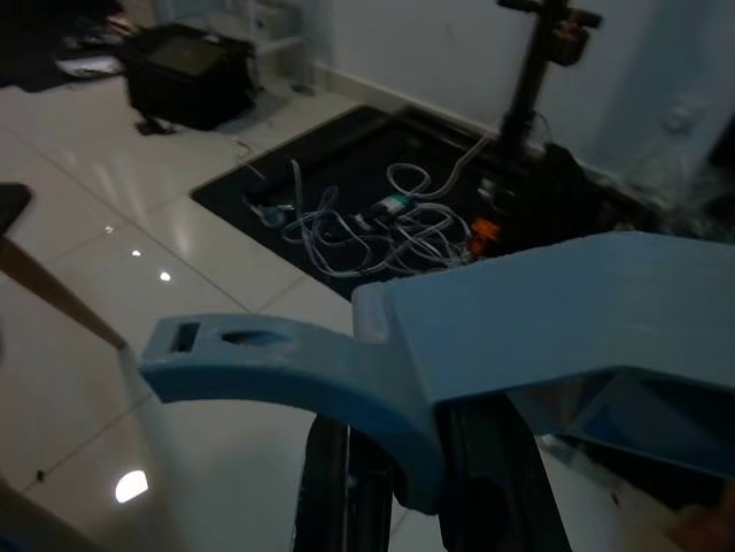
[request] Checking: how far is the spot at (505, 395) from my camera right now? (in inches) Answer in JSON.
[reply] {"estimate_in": 2.9}
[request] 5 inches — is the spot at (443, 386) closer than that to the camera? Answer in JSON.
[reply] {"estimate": true}
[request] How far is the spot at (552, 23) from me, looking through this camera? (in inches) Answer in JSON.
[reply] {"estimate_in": 43.6}
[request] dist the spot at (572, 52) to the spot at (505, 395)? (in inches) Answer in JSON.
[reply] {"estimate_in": 49.0}
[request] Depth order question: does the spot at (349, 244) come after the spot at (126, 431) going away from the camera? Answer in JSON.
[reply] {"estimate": true}
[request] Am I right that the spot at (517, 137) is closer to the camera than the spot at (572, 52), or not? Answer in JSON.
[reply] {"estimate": false}
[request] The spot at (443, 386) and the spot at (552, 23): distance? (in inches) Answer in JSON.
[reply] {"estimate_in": 50.1}
